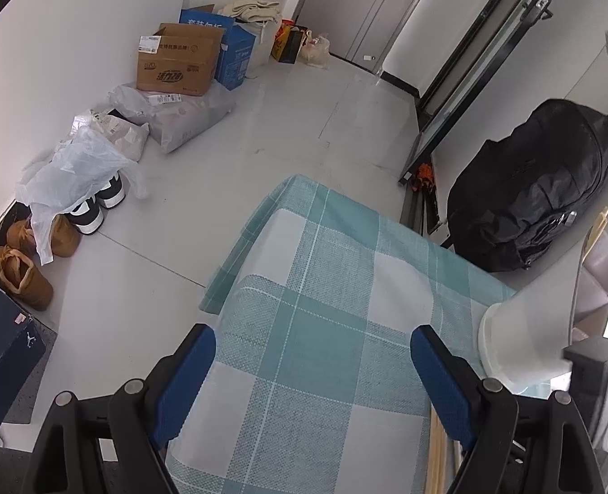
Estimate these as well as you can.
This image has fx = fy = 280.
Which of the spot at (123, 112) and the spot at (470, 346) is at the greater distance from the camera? The spot at (123, 112).
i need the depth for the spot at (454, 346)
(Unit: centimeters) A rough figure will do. 23 centimeters.
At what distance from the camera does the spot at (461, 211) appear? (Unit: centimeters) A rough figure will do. 55 centimeters.
